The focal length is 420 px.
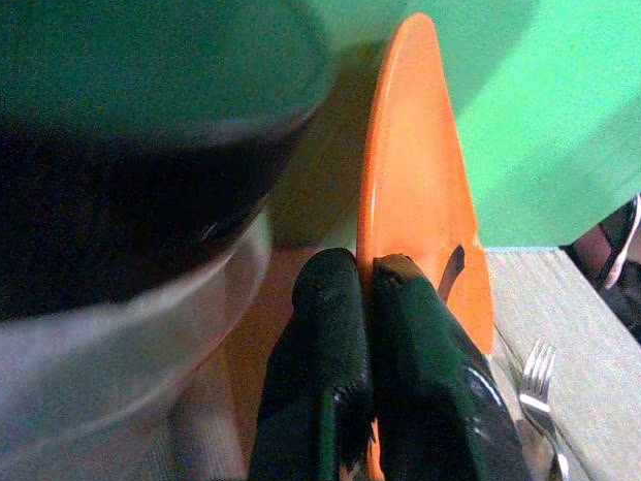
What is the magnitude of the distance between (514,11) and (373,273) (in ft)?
0.524

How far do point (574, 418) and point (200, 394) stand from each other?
311mm

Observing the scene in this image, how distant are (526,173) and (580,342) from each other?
224 mm

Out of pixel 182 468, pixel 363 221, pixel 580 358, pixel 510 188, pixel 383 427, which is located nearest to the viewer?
pixel 383 427

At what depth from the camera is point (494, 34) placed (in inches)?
7.35

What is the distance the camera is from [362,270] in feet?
0.281

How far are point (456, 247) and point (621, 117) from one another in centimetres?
17.6

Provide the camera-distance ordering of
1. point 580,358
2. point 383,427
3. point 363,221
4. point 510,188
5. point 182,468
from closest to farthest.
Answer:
point 383,427, point 363,221, point 182,468, point 510,188, point 580,358

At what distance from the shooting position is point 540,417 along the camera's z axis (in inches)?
12.78

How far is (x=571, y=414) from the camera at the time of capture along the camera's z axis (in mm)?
346

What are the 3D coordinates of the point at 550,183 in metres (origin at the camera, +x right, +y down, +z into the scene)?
(0.190, -0.047, 0.342)

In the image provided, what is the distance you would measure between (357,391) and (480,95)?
20.6cm

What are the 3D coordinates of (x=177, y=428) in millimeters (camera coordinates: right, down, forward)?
(-67, 88, 197)

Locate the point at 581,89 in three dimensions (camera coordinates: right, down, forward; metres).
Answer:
(0.157, -0.091, 0.248)

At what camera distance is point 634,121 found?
1.008ft

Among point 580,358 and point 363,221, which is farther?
point 580,358

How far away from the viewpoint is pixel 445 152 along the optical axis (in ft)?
0.669

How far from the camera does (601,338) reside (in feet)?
1.483

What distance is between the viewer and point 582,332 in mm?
441

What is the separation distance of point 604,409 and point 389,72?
1.321 ft

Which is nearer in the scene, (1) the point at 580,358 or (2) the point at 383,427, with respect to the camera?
(2) the point at 383,427

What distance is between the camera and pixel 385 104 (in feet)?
0.332

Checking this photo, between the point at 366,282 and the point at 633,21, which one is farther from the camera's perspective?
the point at 633,21
